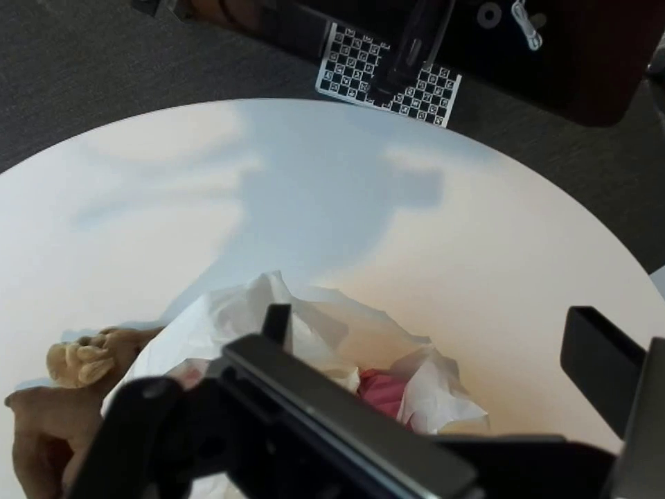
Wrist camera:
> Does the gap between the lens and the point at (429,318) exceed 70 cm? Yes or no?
No.
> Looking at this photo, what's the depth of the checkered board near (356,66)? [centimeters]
127.3
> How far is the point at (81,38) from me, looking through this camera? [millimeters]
1306
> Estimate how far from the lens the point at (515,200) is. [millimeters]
497
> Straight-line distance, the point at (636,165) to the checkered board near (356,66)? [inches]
28.9
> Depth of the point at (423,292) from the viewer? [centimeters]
52.0
